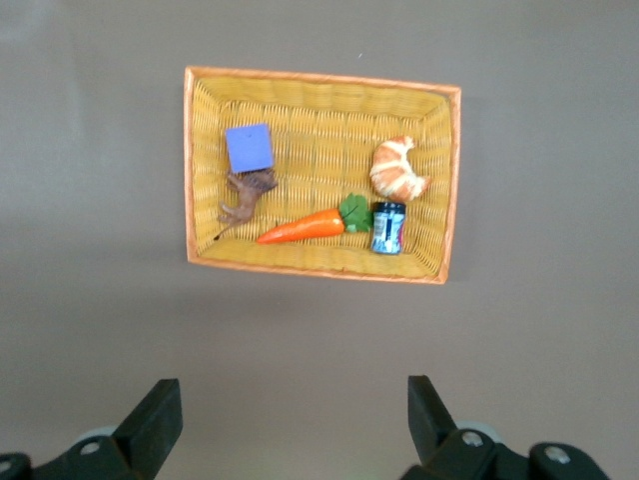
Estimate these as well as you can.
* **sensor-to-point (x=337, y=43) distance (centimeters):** 59.4
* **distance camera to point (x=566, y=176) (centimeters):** 60.8
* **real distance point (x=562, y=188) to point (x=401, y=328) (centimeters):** 34.1
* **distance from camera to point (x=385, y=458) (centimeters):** 66.5
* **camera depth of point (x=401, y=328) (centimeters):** 64.0
